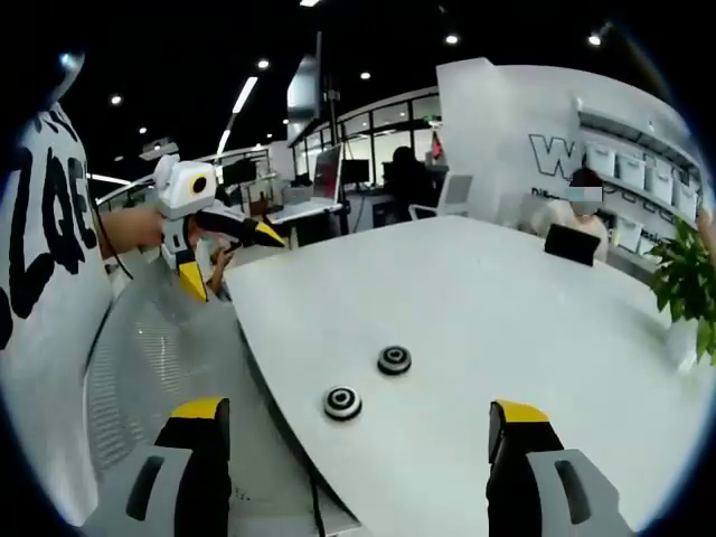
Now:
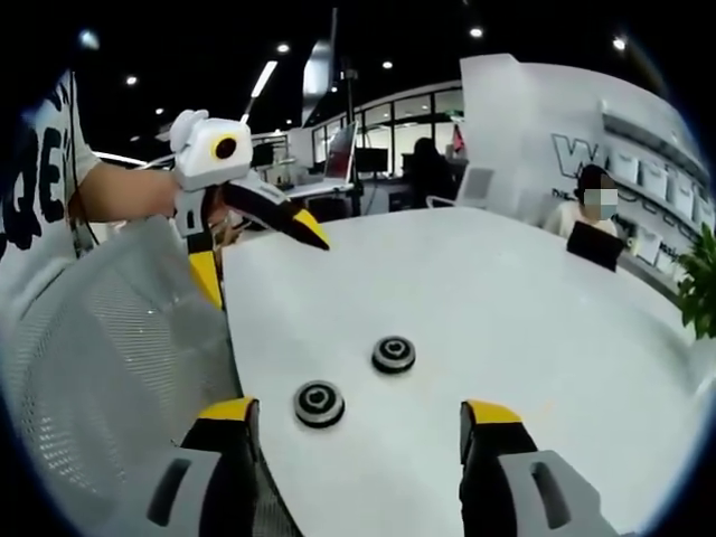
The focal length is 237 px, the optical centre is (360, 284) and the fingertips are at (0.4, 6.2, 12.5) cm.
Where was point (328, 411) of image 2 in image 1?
[350, 408]
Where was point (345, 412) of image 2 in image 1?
[362, 408]
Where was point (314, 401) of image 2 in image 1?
[339, 400]
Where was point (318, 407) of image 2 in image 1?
[342, 405]
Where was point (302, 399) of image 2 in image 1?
[330, 399]
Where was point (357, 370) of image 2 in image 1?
[366, 374]
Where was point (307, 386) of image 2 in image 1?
[332, 389]
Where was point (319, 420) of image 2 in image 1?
[343, 414]
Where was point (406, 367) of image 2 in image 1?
[405, 369]
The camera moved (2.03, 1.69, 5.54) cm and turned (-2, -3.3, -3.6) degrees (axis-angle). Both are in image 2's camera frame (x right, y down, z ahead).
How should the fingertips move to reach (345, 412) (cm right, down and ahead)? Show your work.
Match in image 1: (362, 408)
Lens distortion: too large to triangulate
Depth ≈ 18.6 cm
Right of the camera ≈ -1.3 cm
Down from the camera ≈ 11.2 cm
Offset = (right, down, depth) - fingertips = (-1.3, 11.2, 18.6) - (0.4, 6.2, 12.5) = (-1.7, 5.0, 6.1) cm
Between the fingers? no
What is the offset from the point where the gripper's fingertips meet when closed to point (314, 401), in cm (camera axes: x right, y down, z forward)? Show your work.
Match in image 1: (339, 400)
Lens distortion: small
With the camera's turn undone = (339, 400) rotated by (2, 3.3, 3.6) degrees = (346, 388)
Disparity in x = 346 - 314 = 32 px
Pixels from centre = 346 - 360 = -14 px
Depth = (focal length * move right - pixels from centre * move ahead) / disparity = (237 * 2.03 - (-14) * 5.54) / 32 = (481.11 - (-77.56)) / 32 = 558.67 / 32 = 17.5 cm
Right of the camera ≈ -3.7 cm
Down from the camera ≈ 9.6 cm
Offset = (right, down, depth) - fingertips = (-3.7, 9.6, 17.5) - (0.4, 6.2, 12.5) = (-4.1, 3.4, 5.0) cm
Between the fingers? no
